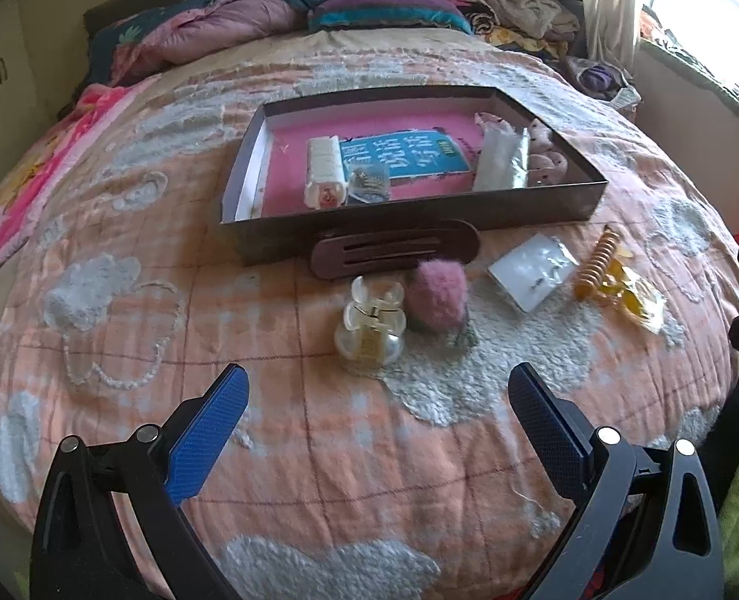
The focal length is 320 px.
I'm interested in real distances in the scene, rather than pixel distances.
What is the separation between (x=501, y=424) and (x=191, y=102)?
2.151ft

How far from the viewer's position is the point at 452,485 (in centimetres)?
14.1

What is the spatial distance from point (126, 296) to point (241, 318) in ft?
0.364

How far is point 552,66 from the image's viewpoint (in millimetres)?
1101

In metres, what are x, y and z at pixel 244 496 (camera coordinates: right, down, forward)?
(-0.066, 0.105, 0.136)

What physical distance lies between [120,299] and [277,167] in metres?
0.189

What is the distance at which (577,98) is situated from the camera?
43.6 cm

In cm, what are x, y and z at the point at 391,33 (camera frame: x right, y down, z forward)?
(6.6, -84.9, 76.2)

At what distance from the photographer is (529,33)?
1.067 meters

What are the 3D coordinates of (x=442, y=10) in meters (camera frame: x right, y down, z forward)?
(0.274, -1.087, 0.812)

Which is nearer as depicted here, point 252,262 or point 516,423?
point 516,423

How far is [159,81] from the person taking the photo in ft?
2.354

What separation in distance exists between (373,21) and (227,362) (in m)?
1.215

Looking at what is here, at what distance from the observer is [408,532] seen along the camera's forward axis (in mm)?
131

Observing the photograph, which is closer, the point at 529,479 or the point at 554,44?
the point at 529,479

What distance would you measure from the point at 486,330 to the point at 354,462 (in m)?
0.108

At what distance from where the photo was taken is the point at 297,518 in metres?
0.132

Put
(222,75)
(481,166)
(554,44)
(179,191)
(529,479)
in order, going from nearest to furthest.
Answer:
1. (529,479)
2. (481,166)
3. (179,191)
4. (222,75)
5. (554,44)

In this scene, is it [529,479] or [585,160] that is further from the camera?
[585,160]

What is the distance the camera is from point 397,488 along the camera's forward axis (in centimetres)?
14.1

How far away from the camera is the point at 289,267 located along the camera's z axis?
0.210 m

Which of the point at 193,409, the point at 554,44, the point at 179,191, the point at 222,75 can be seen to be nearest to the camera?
the point at 193,409

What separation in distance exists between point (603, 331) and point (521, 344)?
0.068m
